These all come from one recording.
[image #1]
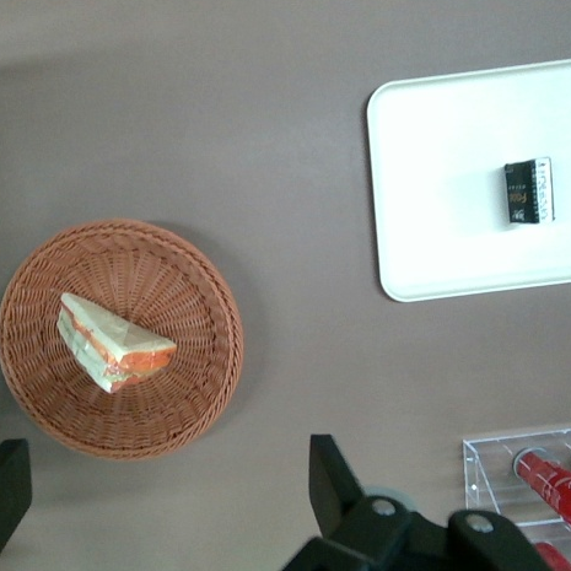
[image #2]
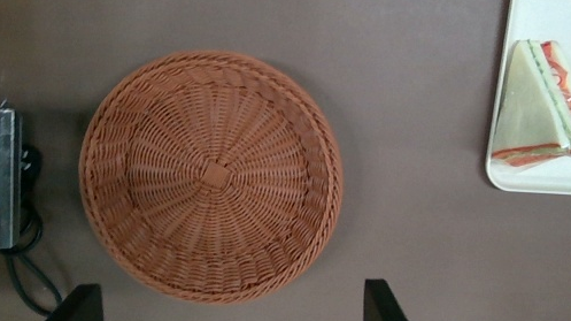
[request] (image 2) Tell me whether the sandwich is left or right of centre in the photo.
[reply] right
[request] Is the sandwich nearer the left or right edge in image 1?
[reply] left
